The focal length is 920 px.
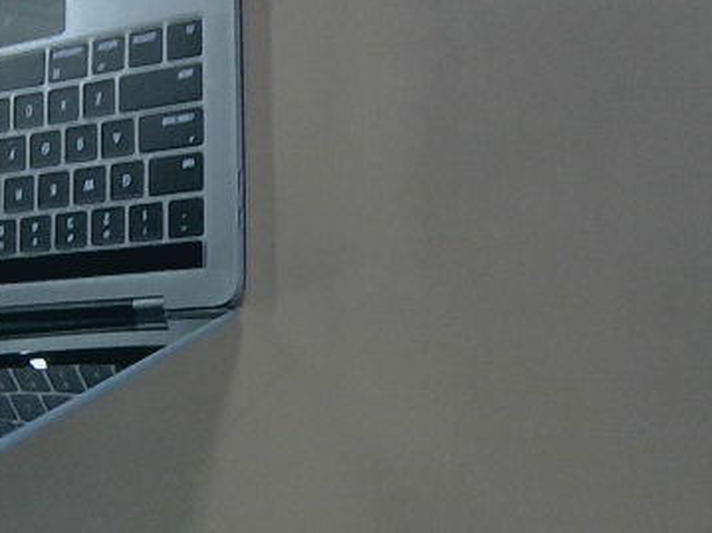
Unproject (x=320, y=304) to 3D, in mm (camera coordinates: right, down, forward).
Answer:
(-14, 14, 347)

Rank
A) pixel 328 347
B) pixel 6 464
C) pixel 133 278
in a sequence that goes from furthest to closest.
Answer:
pixel 6 464
pixel 133 278
pixel 328 347

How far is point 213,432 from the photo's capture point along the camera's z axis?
14.12 inches

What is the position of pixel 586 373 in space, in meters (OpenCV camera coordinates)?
(0.077, 0.036, 0.307)

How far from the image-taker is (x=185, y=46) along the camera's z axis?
1.224ft

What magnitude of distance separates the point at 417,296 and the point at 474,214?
3.6 centimetres

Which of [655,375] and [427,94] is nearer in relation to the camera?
[655,375]

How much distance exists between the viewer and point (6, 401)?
398 mm

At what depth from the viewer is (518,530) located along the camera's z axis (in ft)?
1.016

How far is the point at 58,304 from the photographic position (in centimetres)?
38.5

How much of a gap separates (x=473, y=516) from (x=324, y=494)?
0.185 feet

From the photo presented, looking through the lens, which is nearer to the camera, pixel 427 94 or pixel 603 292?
pixel 603 292

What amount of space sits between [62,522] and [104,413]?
0.050 m

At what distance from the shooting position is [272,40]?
367 mm

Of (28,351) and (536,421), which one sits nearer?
(536,421)

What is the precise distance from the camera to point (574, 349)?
0.310 m

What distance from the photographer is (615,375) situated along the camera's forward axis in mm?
304

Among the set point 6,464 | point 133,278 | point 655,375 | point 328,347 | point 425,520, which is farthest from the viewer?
point 6,464

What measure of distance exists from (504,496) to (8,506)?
218 mm

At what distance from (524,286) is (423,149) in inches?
2.49

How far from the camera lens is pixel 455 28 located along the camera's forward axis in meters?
0.338

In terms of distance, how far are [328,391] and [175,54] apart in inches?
5.97

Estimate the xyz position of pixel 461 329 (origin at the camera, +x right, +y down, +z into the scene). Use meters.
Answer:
(0.037, 0.022, 0.325)
